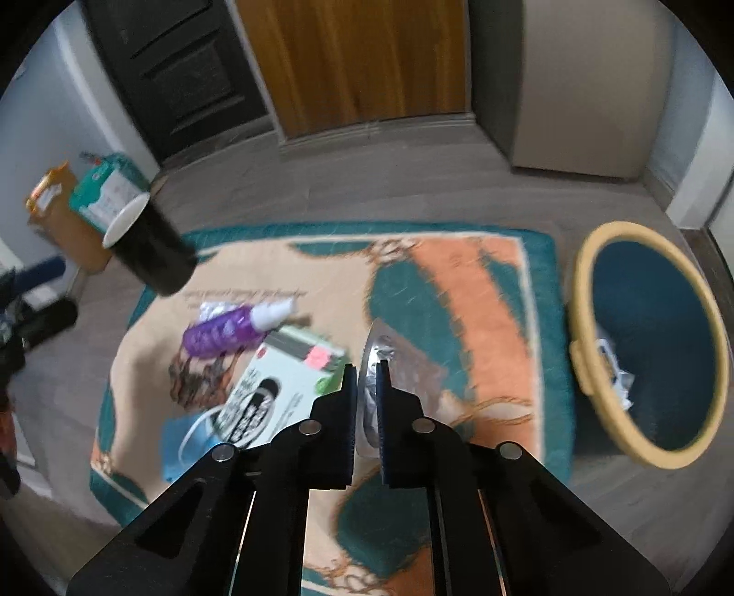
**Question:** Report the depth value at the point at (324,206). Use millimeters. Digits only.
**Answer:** 687

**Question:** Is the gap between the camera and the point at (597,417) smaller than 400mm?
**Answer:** Yes

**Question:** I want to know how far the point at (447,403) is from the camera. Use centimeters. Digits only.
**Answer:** 19.3

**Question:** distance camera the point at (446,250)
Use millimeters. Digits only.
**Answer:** 257

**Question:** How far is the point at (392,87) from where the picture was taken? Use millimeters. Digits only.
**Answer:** 643

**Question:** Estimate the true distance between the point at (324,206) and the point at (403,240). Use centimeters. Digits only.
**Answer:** 47.8

